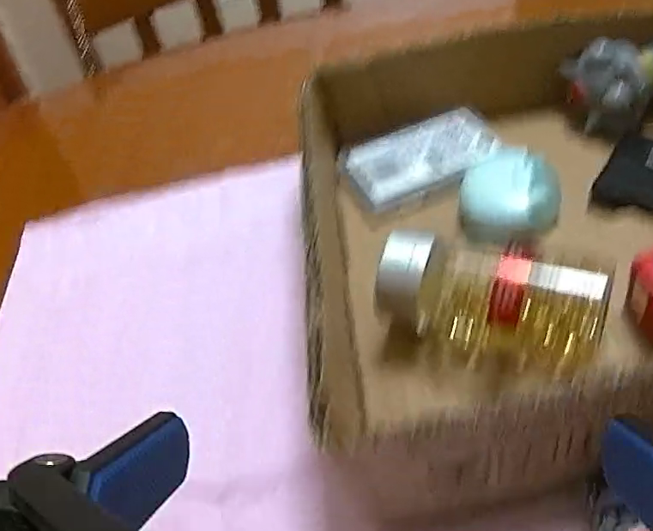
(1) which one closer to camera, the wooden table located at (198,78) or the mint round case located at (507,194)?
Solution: mint round case
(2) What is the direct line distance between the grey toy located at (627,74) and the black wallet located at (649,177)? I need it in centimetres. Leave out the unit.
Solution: 6.8
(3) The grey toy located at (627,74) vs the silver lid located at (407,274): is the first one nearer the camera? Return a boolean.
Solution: false
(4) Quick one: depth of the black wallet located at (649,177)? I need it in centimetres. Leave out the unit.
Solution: 29.9
